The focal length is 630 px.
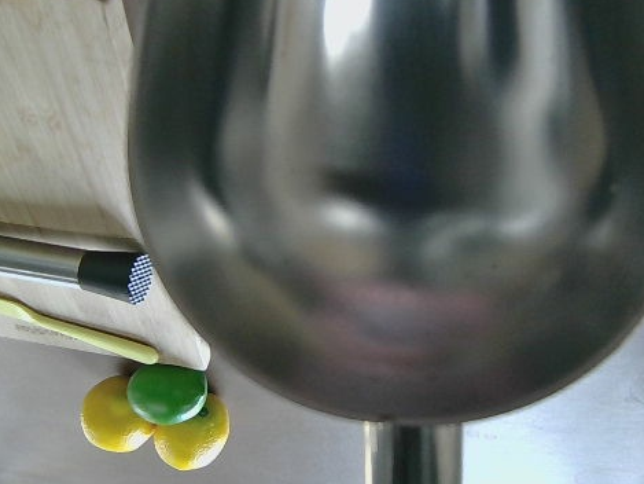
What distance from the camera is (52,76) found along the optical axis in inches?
11.67

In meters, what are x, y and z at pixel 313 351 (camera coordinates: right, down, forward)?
(-0.001, 0.014, 0.080)

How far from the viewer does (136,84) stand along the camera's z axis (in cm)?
10.1

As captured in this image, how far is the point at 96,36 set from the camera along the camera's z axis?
10.81 inches

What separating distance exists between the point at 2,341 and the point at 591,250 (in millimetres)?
593

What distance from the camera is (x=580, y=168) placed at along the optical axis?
8.4cm

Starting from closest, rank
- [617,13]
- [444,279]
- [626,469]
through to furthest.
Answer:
[444,279] → [617,13] → [626,469]

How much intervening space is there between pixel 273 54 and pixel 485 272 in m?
0.040

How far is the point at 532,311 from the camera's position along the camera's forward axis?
82 millimetres

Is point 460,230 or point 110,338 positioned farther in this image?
point 110,338

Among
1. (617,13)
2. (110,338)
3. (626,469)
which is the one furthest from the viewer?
(626,469)

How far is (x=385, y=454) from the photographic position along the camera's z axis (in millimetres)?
77

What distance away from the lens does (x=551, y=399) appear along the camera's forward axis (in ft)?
1.593

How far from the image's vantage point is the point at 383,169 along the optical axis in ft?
0.258

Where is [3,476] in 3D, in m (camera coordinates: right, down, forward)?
(-0.472, 0.347, 0.960)

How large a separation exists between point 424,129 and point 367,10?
19 mm

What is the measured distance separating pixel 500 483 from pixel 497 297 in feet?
2.073

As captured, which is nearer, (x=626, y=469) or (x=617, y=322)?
(x=617, y=322)

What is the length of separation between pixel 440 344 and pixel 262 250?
0.083 ft

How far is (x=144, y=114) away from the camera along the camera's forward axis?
96 millimetres

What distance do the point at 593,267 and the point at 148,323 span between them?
419 millimetres

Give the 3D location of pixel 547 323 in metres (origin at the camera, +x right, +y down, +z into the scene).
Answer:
(0.030, 0.011, 0.084)

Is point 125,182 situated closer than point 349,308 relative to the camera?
No
